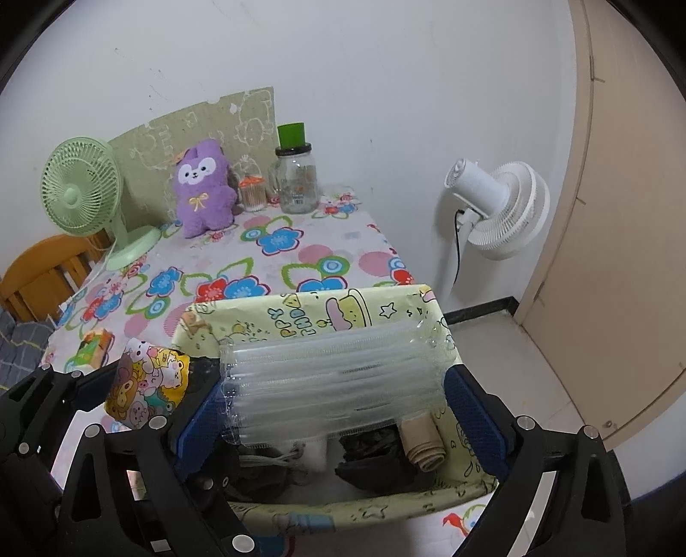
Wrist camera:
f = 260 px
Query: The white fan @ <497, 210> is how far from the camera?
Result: Somewhere near 54.7 cm.
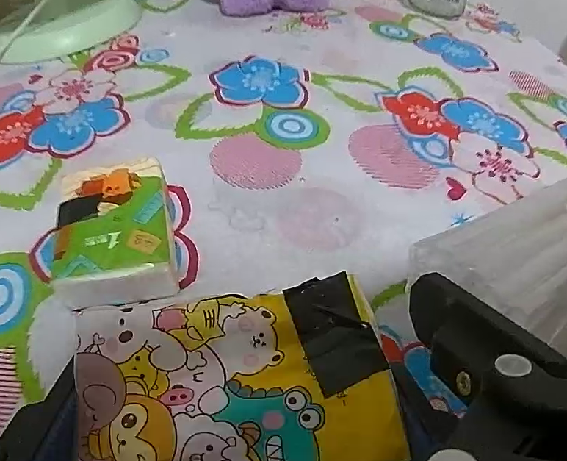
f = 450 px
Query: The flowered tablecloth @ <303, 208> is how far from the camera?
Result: Somewhere near 23.7 cm.
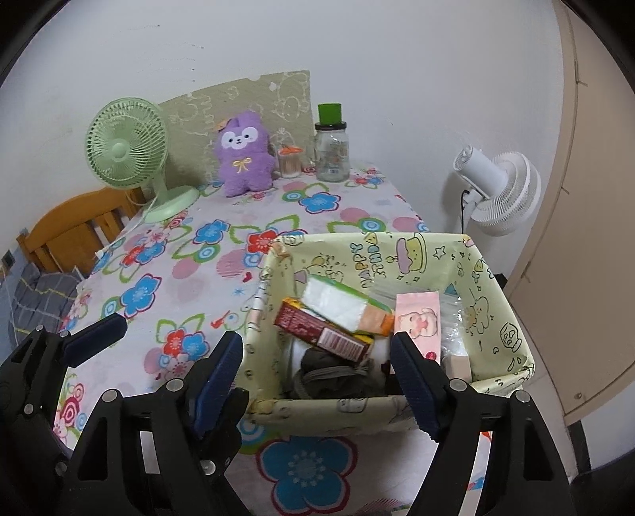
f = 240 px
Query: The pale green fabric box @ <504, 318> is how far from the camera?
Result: Somewhere near 14.2 cm.
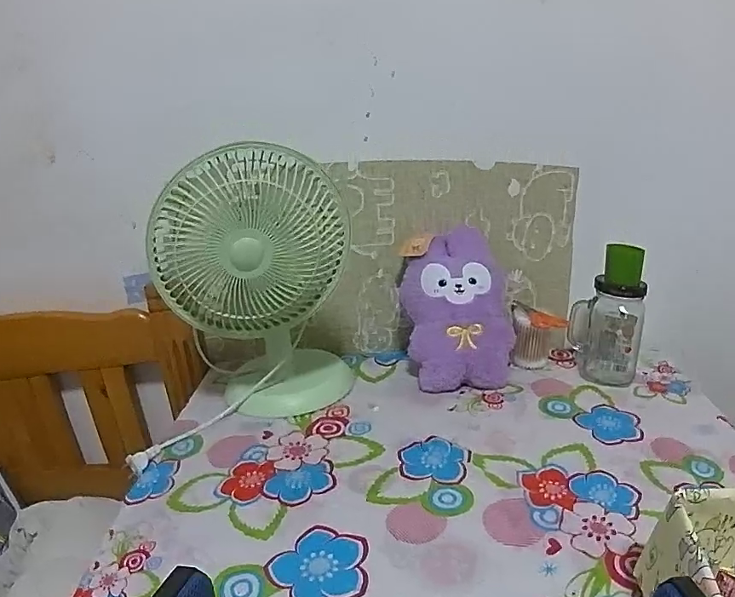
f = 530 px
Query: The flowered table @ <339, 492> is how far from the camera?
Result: Somewhere near 46.9 cm.
